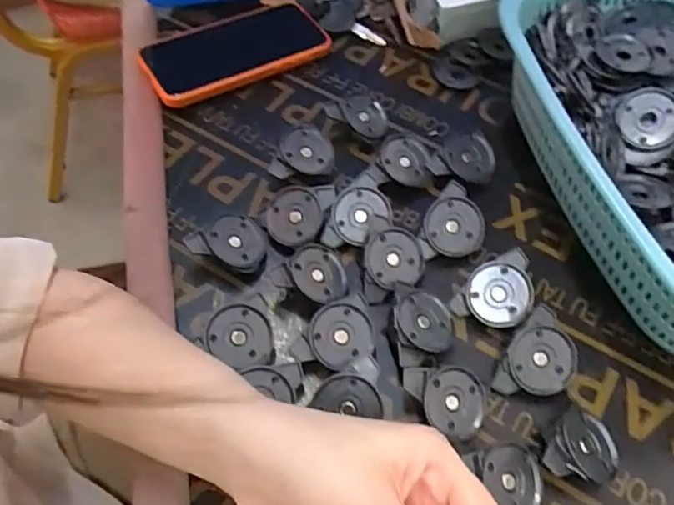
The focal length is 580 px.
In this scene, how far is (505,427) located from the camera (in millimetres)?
362

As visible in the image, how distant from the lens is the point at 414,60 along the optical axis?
1.811 ft

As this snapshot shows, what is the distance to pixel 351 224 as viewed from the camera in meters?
0.427

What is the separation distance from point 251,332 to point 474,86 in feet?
1.019

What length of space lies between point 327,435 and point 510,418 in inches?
6.72

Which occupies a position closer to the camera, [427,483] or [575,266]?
[427,483]

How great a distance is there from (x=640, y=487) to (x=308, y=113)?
0.371 meters

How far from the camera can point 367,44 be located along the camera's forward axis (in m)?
0.563

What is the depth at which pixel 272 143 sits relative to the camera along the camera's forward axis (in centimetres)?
49.3

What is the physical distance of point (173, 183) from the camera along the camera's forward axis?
467 mm

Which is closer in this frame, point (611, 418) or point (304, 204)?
point (611, 418)

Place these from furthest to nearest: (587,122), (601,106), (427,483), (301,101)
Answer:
(301,101)
(601,106)
(587,122)
(427,483)

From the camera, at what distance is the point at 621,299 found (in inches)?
15.27

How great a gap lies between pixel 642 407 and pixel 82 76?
47.01 inches

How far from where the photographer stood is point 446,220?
1.383 feet

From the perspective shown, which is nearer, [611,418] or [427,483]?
[427,483]

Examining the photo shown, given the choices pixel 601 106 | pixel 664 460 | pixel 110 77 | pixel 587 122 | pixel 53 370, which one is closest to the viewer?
pixel 53 370

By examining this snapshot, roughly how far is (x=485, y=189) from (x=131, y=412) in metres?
0.311

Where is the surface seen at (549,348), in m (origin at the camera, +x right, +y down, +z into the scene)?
(0.133, 0.060, 0.365)

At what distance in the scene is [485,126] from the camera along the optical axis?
0.510 meters

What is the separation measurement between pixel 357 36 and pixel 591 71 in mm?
224

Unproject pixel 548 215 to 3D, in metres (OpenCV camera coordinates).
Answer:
(0.164, -0.029, 0.452)

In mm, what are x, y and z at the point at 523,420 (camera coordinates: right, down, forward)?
(116, 105, 363)
